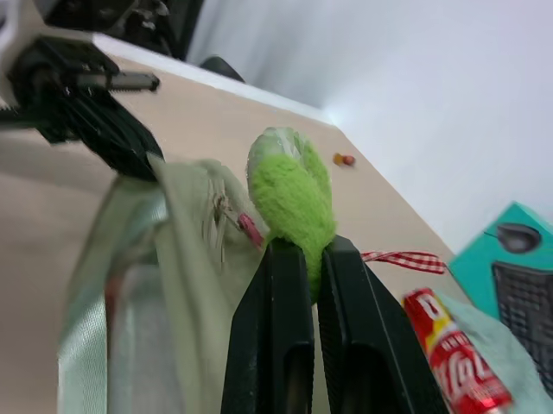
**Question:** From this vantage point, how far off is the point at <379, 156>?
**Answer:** 0.825 m

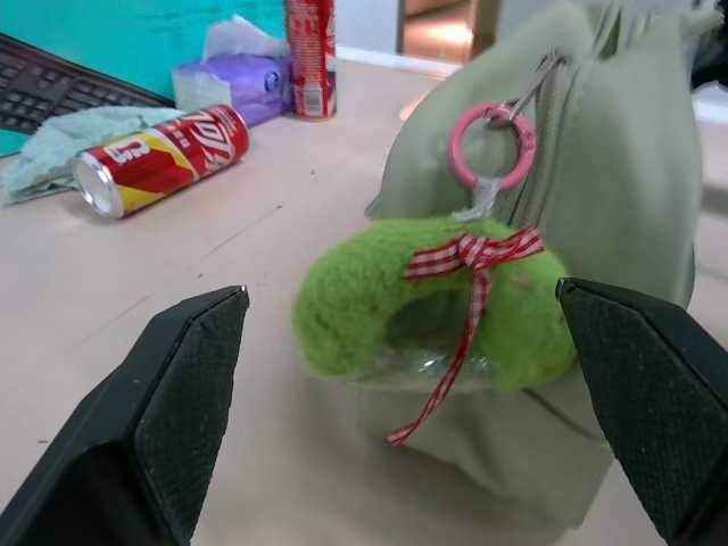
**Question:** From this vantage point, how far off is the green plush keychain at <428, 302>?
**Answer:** 0.116 m

